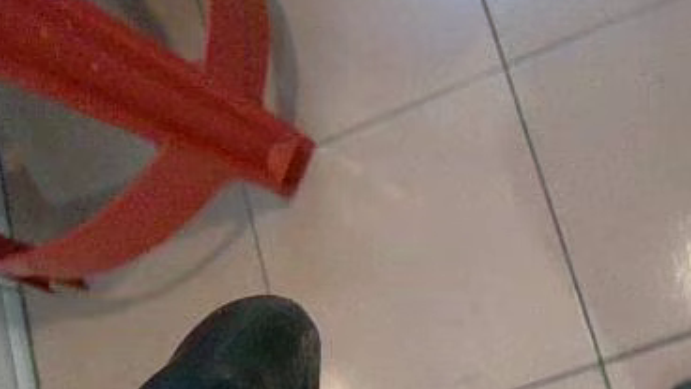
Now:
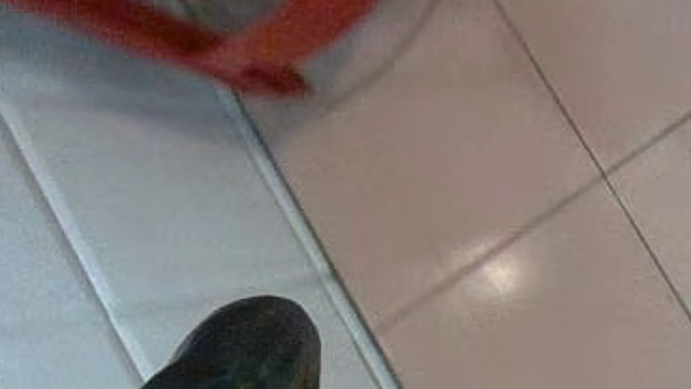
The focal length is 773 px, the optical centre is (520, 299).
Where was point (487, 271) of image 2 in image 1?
out of view
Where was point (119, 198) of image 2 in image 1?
out of view
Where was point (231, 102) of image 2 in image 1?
[14, 275]
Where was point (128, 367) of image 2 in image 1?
out of view
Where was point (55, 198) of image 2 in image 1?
out of view
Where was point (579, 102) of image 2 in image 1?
hidden
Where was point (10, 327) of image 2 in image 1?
out of view
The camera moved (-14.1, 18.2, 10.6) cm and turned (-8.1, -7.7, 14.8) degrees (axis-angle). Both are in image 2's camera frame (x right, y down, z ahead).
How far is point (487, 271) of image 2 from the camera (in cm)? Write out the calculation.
Match in image 1: out of view, so can't triangulate
Depth ≈ 71.8 cm
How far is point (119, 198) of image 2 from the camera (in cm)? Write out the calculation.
Match in image 1: out of view, so can't triangulate
Depth ≈ 59.9 cm
